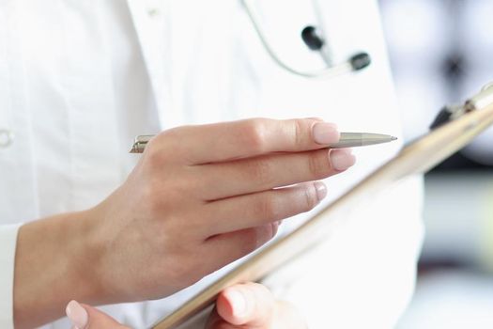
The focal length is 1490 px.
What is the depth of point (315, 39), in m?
1.114
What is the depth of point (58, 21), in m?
1.049
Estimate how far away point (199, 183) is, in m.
0.816
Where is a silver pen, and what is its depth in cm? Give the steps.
Location: (339, 144)
Opposite edges: (131, 147), (396, 138)
Apparent size = sqrt((396 - 131)^2 + (147 - 138)^2) = 265 px
Physical size: about 13.3 cm
Depth = focal length * physical size / apparent size = 1490 * 13.3 / 265 = 74.8 cm
